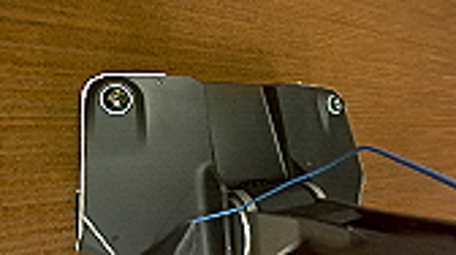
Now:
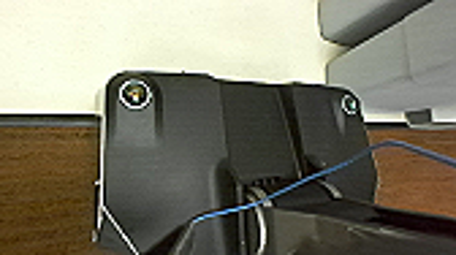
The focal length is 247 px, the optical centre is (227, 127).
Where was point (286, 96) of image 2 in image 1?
[272, 97]
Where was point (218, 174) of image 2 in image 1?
[203, 179]
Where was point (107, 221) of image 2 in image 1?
[88, 231]
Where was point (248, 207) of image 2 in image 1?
[232, 212]
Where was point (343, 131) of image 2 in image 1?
[328, 131]
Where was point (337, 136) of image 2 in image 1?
[323, 137]
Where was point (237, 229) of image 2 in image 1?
[223, 234]
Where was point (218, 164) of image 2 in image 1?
[203, 169]
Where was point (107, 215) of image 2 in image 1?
[88, 225]
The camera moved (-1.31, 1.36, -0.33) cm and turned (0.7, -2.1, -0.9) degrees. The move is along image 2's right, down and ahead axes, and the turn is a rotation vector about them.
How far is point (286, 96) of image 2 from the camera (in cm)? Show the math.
Match in image 1: (272, 97)
Lens distortion: small
Without the rotation = (272, 97) rotated by (-0.7, 2.1, 0.9) degrees = (282, 101)
Disparity in y = 101 - 96 = 5 px, too small to triangulate
Estimated depth ≈ 61.4 cm
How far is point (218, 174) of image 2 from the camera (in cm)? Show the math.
Match in image 1: (203, 179)
Lens distortion: small
Without the rotation = (203, 179) rotated by (-0.7, 2.1, 0.9) degrees = (211, 182)
Disparity in y = 182 - 174 = 8 px, too small to triangulate
Estimated depth ≈ 46.3 cm
